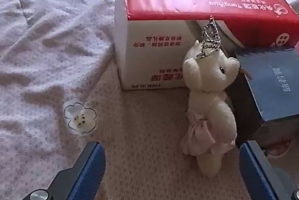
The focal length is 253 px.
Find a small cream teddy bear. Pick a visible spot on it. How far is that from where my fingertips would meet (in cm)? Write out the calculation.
Where the fingertips would meet: pixel (173, 145), depth ≈ 13.1 cm
Small cream teddy bear: pixel (209, 109), depth ≈ 18.0 cm
Ahead = object depth - fingertip depth = 18.0 - 13.1 = 4.9 cm
Right of the fingertips ≈ 2.5 cm
Down from the fingertips ≈ -1.4 cm
Total distance = √(ahead² + right² + down²) = √(4.9² + 2.5² + (-1.4)²) = 5.7 cm
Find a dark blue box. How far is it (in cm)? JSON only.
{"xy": [279, 88], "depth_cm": 19.8}
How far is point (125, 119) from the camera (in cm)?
21.3
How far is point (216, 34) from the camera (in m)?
0.183
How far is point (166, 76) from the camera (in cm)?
22.5
